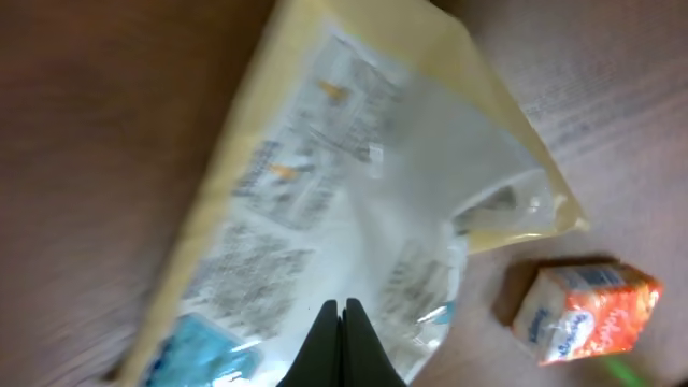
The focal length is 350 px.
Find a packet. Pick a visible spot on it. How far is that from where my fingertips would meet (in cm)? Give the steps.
Where the fingertips would meet: at (341, 317), depth ≈ 9.5 cm
Packet: at (586, 312), depth ≈ 19.0 cm
Forward = object depth − fingertip depth = 19.0 − 9.5 = 9.5 cm
Right of the fingertips ≈ 13.4 cm
Down from the fingertips ≈ 3.1 cm
Total distance = √(forward² + right² + down²) = √(9.5² + 13.4² + 3.1²) = 16.7 cm
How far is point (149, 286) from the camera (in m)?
0.15
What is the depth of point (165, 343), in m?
0.14
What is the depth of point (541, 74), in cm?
15.4
